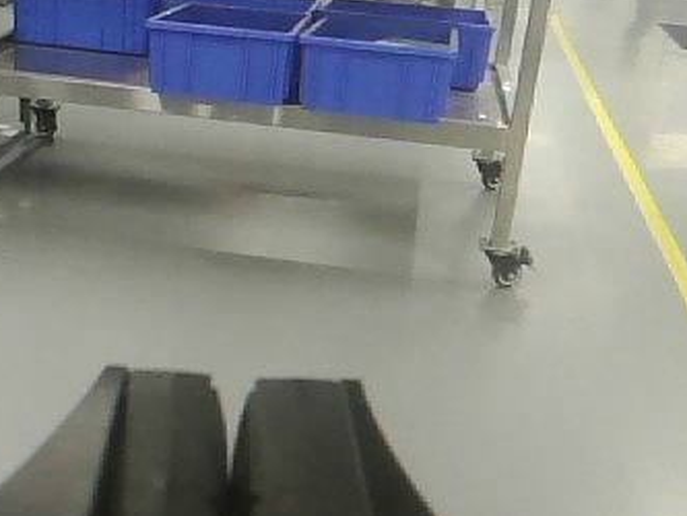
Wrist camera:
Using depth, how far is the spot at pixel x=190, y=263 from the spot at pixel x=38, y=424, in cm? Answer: 63 cm.
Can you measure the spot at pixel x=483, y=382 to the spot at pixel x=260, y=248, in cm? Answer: 67 cm.
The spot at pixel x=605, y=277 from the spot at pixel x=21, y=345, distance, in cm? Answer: 140 cm.
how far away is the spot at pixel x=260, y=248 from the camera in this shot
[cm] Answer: 246 cm.
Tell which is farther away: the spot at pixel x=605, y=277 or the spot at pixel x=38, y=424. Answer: The spot at pixel x=605, y=277.
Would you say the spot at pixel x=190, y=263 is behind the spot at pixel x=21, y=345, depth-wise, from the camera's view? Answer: Yes.
